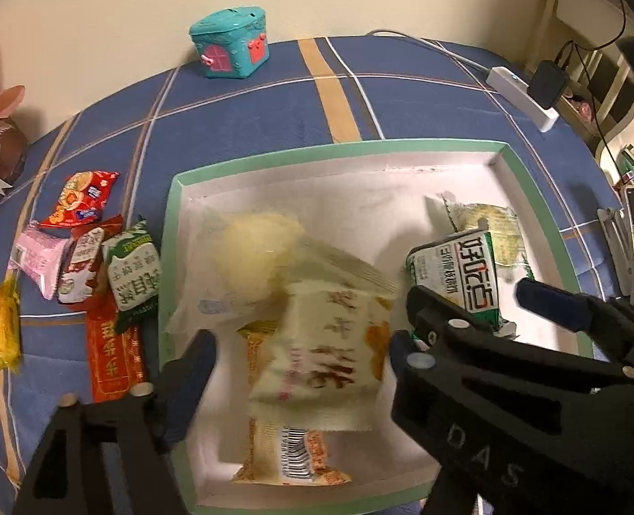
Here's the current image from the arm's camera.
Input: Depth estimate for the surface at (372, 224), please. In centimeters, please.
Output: Depth: 19.5 cm.
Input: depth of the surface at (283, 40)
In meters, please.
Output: 0.337 m from the camera.
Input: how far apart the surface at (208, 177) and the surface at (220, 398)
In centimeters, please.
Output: Estimated: 15.4 cm.
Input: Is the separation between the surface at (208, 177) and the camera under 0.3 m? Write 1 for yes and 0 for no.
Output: 1
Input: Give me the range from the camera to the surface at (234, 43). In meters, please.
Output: The camera is 0.238 m from the surface at (234, 43).
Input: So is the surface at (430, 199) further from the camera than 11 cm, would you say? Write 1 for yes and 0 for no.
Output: 1
